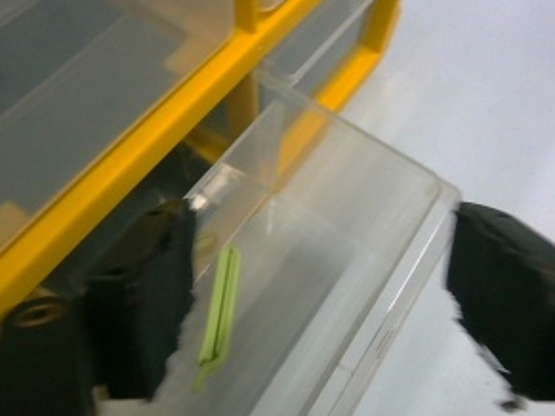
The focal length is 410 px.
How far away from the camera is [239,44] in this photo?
14.1cm

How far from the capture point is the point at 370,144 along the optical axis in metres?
0.15

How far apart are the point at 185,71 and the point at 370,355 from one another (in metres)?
0.10

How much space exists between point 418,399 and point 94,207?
0.582 ft

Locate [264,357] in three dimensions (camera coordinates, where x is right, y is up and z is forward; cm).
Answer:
(-0.7, -7.6, 20.7)

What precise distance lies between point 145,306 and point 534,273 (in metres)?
0.07

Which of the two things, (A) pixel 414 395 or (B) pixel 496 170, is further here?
(B) pixel 496 170

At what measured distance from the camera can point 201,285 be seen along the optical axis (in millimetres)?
220

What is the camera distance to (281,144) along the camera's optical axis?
0.18 meters

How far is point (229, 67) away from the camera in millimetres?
138

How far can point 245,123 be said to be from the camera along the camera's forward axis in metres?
0.18

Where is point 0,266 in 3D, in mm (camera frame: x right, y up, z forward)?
(-70, -15, 104)

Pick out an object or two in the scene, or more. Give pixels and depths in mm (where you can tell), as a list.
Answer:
- thin green strip (220,317): 183 mm
- clear drawer (328,273)

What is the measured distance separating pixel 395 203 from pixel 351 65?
13.4cm

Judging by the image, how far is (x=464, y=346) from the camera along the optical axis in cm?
21.5

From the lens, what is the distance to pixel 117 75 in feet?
0.35

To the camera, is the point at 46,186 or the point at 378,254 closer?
the point at 46,186
